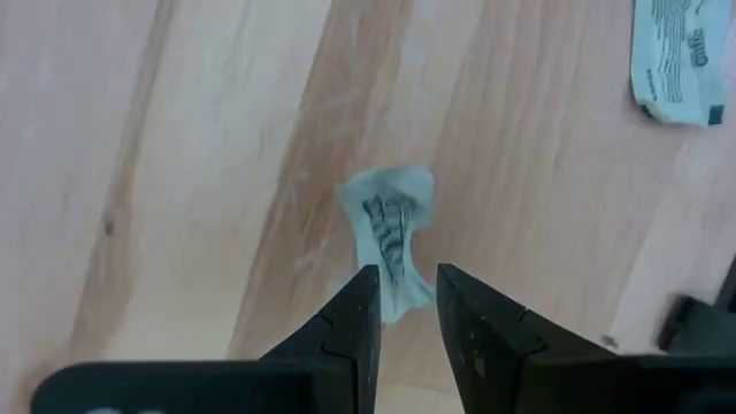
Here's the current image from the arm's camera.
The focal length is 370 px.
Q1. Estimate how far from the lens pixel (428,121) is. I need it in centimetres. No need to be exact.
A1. 13 cm.

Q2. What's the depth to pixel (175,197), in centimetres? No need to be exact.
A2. 12 cm.

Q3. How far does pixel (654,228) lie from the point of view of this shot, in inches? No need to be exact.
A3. 6 in.

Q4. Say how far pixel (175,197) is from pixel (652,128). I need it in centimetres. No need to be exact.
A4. 19 cm.

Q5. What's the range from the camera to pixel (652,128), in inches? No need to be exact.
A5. 6 in.

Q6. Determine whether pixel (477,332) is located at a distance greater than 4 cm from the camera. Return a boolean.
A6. True

